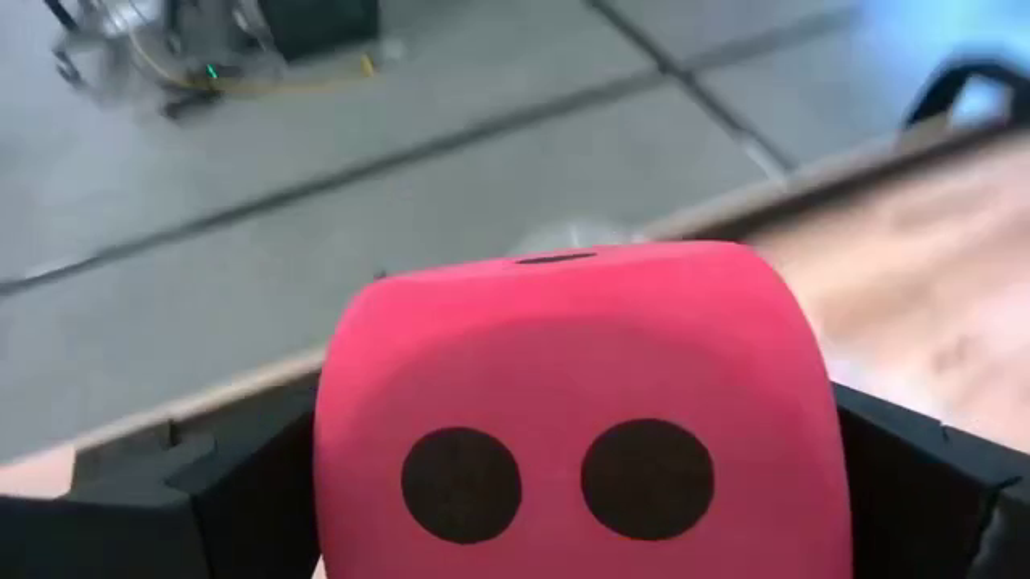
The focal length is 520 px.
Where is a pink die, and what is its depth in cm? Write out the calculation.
Pixel: (576, 415)
Edges: (317, 410), (834, 410)
Apparent size = 834 − 317 = 517 px
Physical size ≈ 7.3 cm
Depth = focal length × physical size ÷ apparent size = 520 × 7.3 ÷ 517 = 7.3 cm
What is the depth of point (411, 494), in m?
0.071
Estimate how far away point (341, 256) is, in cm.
164.0
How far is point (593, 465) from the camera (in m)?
0.069
